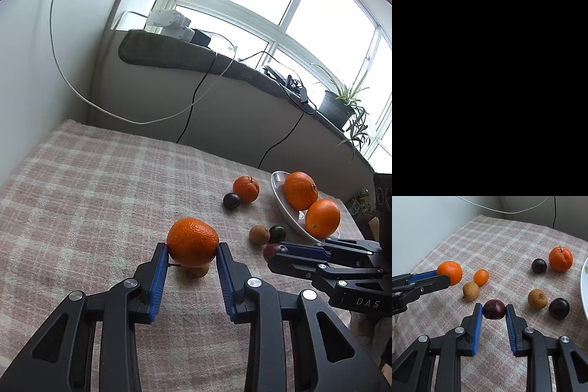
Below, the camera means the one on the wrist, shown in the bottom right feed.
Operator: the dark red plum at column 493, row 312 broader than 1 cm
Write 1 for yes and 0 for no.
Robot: 1
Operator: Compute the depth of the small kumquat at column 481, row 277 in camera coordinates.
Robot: 19.5 cm.
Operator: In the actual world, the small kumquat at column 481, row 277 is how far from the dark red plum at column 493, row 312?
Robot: Straight line: 9.3 cm.
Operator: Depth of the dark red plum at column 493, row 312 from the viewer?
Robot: The dark red plum at column 493, row 312 sits about 11.1 cm away.
